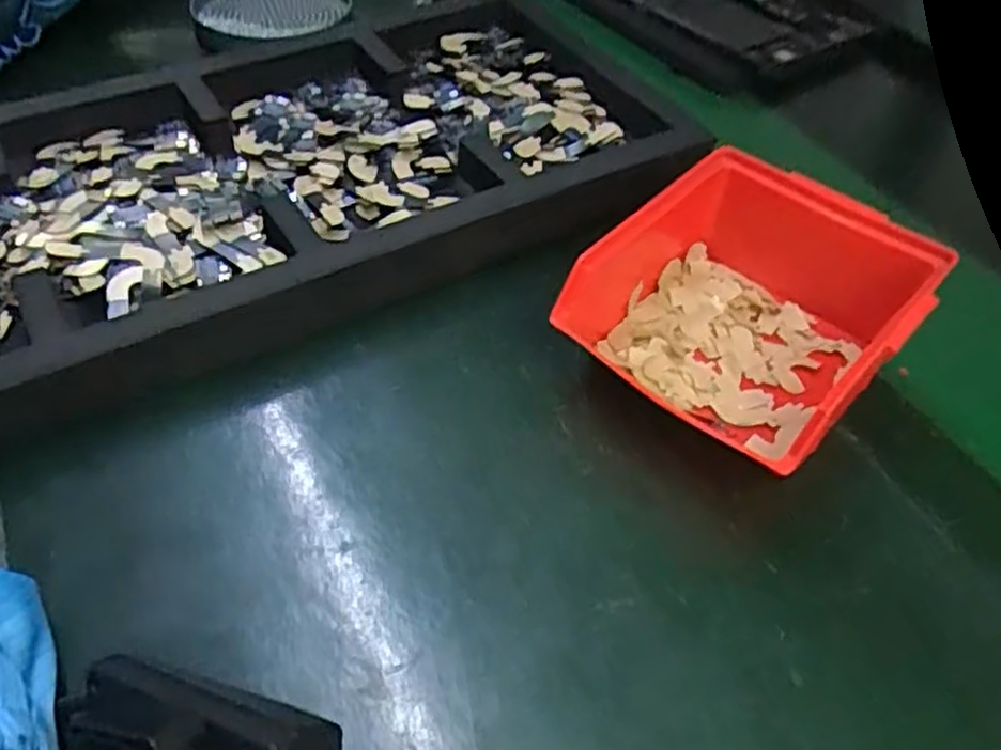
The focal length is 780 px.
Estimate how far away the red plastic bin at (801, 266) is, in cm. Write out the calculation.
Endpoints: (619, 224), (878, 372)
Actual span ≈ 13.4 cm
Span in the image = sqrt((878 - 619)^2 + (372 - 224)^2) = 298 px
Depth = focal length * actual span / span in the image = 780 * 13.4 / 298 = 35.1 cm
